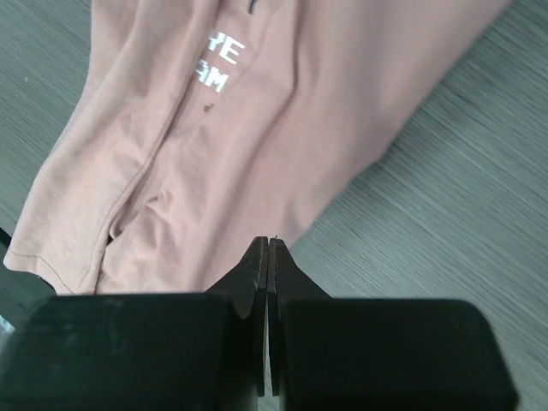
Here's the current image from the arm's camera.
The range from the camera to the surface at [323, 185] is 193 millimetres.
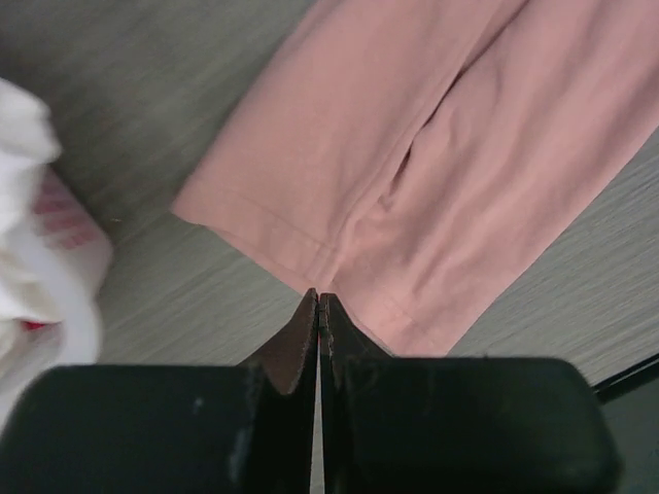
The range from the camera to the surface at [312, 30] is 228 millimetres.
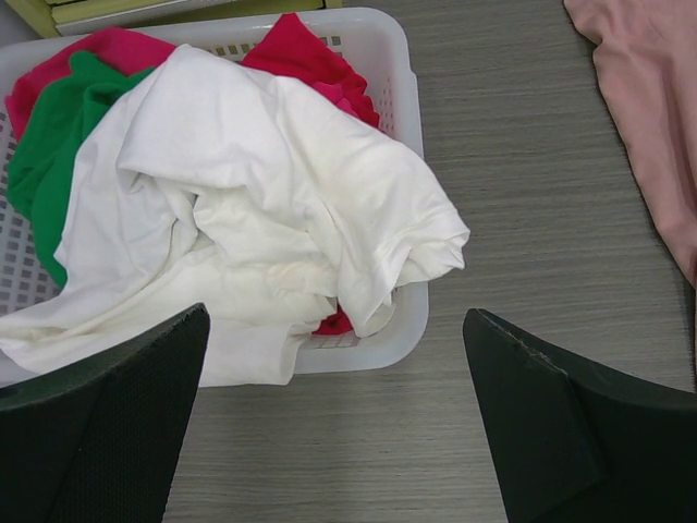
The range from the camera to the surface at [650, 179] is 367 millimetres.
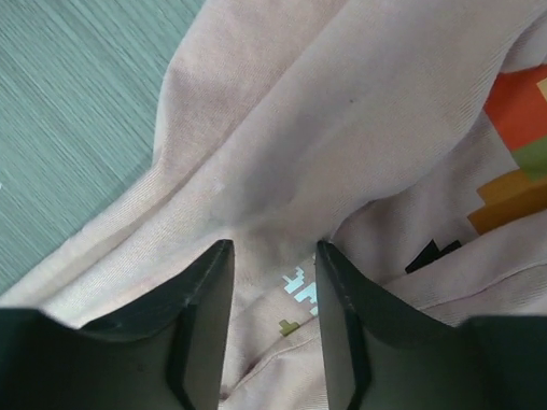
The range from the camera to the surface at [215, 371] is 116 millimetres.
